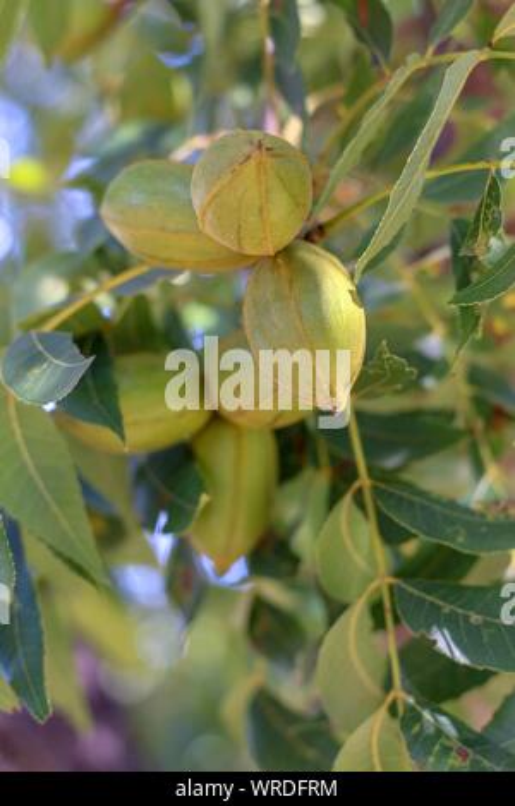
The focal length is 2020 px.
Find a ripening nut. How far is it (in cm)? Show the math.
Position in the image: (308, 318)
Edges: (280, 252), (345, 405)
Size in pixels = sqrt((345 - 280)^2 + (405 - 252)^2) = 166 px
Actual size ≈ 4.1 cm
Depth = focal length * actual size / size in pixels = 2020 * 4.1 / 166 = 49.9 cm
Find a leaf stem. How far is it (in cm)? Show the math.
Position in the image: (380, 556)
Edges: (352, 412), (400, 714)
Size in pixels = sqrt((400 - 352)^2 + (714 - 412)^2) = 306 px
Actual size ≈ 8.7 cm
Depth = focal length * actual size / size in pixels = 2020 * 8.7 / 306 = 57.4 cm
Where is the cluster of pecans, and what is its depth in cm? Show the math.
Position in the image: (277, 312)
Edges: (222, 570), (239, 131)
Size in pixels = sqrt((239 - 222)^2 + (570 - 131)^2) = 439 px
Actual size ≈ 11.1 cm
Depth = focal length * actual size / size in pixels = 2020 * 11.1 / 439 = 51.1 cm
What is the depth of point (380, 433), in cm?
63.0
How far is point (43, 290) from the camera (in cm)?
63.1
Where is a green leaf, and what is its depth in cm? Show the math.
Position in the image: (419, 158)
Edges: (357, 276), (471, 52)
Size in pixels = sqrt((471 - 357)^2 + (276 - 52)^2) = 251 px
Actual size ≈ 6.0 cm
Depth = focal length * actual size / size in pixels = 2020 * 6.0 / 251 = 48.3 cm
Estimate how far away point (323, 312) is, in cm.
49.0
